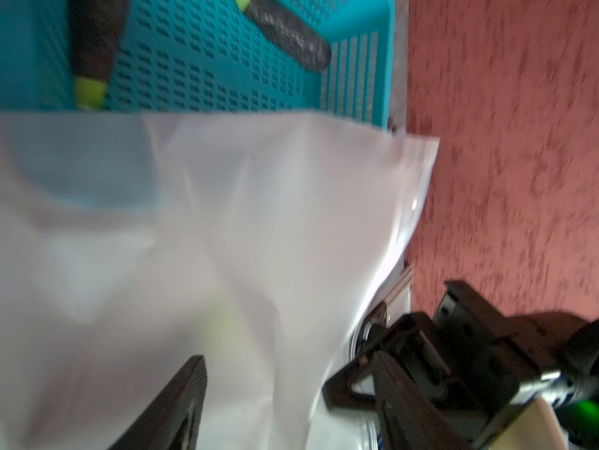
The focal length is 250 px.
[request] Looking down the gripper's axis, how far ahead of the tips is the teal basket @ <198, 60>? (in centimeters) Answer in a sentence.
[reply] Projected onto the approach axis, the distance from the fingertips to the teal basket @ <198, 60> comes to 23.2 cm.
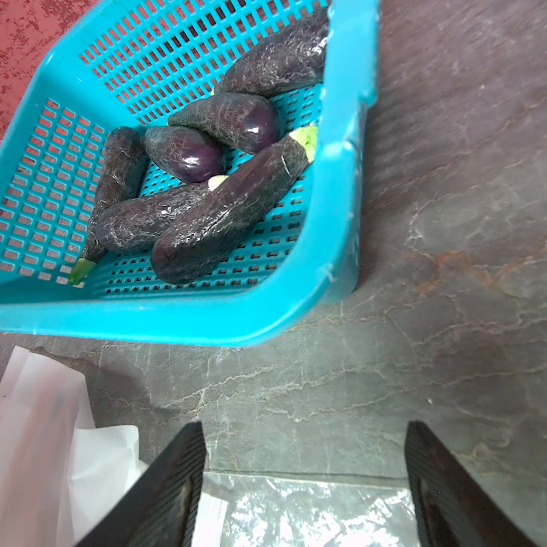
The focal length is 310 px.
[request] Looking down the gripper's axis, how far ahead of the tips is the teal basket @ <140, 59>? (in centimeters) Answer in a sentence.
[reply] Projected onto the approach axis, the distance from the fingertips to the teal basket @ <140, 59> comes to 27.4 cm.
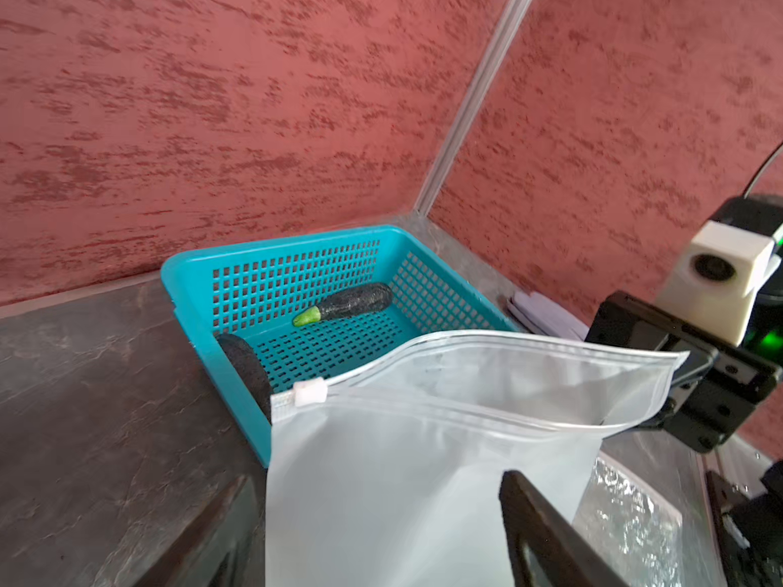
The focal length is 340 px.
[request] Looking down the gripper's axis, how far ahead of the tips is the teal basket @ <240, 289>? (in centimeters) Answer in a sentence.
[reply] Projected onto the approach axis, the distance from the fingertips to the teal basket @ <240, 289> comes to 26.7 cm.
